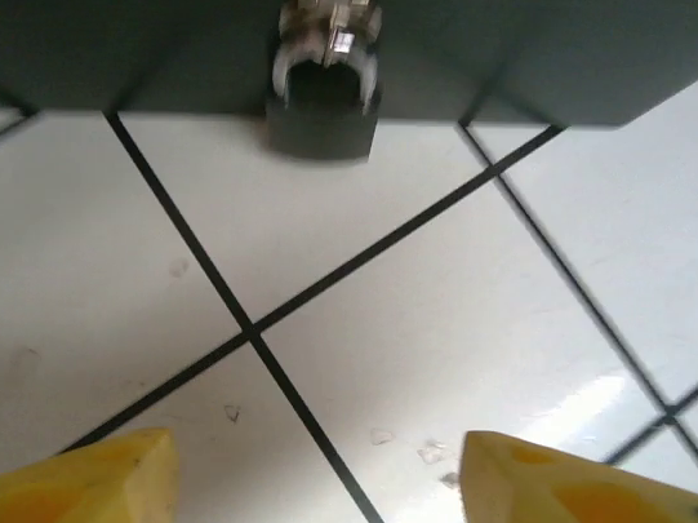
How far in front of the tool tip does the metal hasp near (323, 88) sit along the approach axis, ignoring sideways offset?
0.075 m

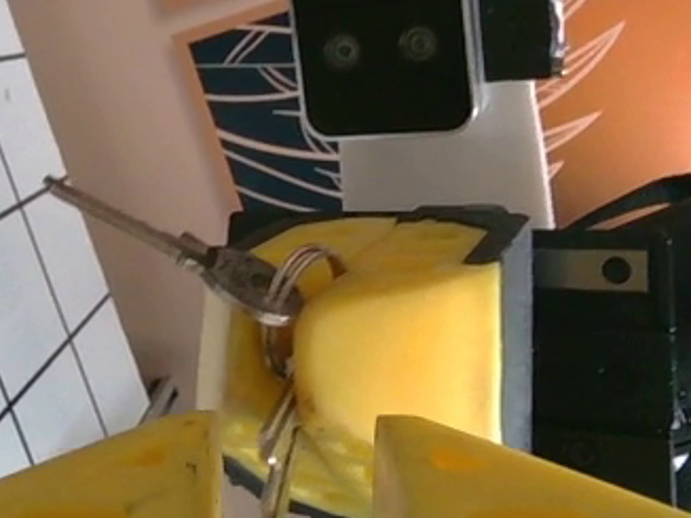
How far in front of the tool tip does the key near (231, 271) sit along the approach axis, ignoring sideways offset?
0.036 m

